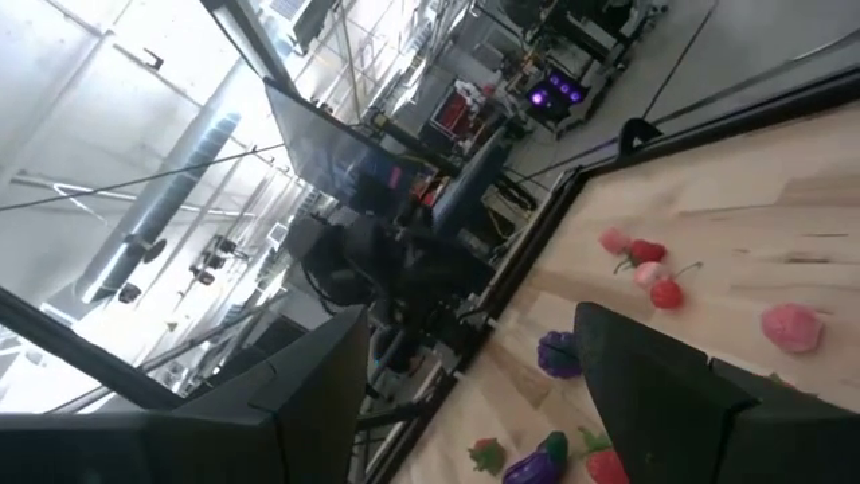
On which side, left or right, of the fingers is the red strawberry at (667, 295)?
Should be right.

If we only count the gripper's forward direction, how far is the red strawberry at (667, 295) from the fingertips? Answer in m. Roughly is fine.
0.24 m ahead.

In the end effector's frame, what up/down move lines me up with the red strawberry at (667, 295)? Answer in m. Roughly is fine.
The gripper should go 0.12 m down.

